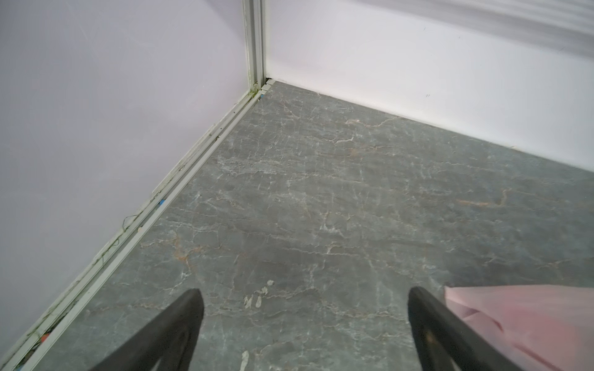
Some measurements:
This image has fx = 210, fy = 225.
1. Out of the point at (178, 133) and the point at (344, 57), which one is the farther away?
point at (344, 57)
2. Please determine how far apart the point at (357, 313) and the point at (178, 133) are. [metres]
0.37
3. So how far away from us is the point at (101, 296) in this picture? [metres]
0.22
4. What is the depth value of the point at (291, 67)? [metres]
0.51
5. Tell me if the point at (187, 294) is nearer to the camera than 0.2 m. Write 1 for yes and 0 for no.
1
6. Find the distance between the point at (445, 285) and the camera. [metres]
0.26
